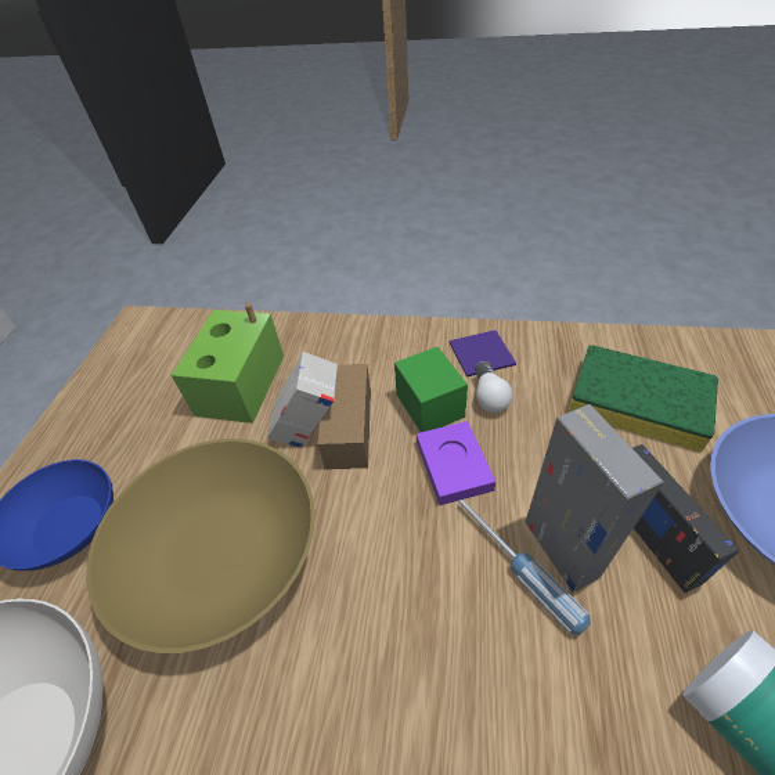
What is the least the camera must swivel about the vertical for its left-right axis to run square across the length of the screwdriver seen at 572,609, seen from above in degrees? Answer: 32
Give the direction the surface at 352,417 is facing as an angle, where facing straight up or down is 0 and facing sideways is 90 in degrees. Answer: 0
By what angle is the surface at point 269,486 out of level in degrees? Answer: 40
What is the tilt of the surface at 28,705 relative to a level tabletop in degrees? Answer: 0
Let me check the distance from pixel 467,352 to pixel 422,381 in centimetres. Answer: 10.0
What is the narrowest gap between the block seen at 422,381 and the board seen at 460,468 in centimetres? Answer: 0.6
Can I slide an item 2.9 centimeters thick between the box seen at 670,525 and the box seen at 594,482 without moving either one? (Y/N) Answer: Y
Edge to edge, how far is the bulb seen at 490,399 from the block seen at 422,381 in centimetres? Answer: 1.3
